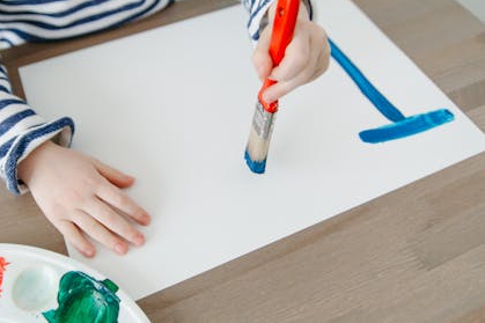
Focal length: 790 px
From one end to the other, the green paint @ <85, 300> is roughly 2.6 in.
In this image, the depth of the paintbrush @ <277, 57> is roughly 26.8 in.
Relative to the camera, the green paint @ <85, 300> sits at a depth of 26.3 in.
